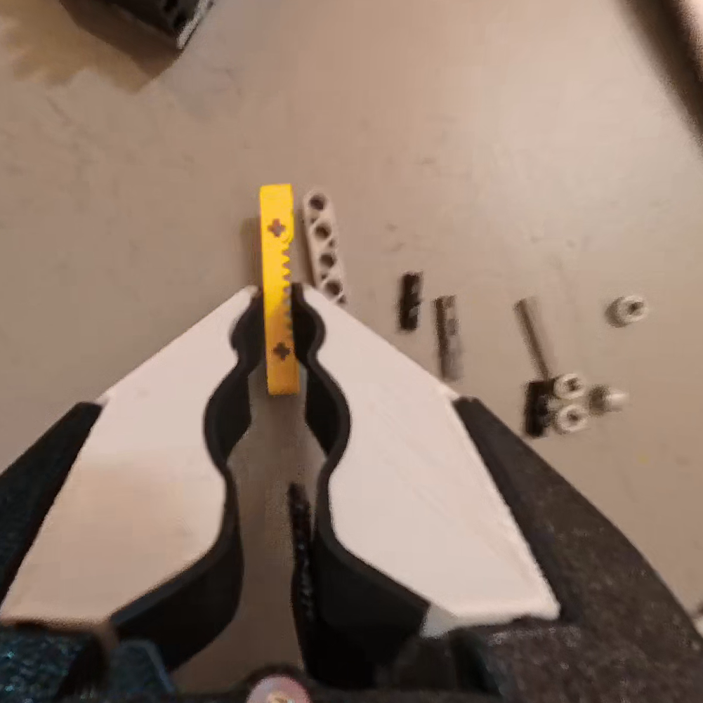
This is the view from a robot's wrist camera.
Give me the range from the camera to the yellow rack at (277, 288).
~5.9 inches.
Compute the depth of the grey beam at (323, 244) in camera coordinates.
~6.2 inches.
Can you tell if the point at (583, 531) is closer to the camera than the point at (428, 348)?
Yes.
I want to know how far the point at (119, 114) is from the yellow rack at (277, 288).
~2.9 inches.
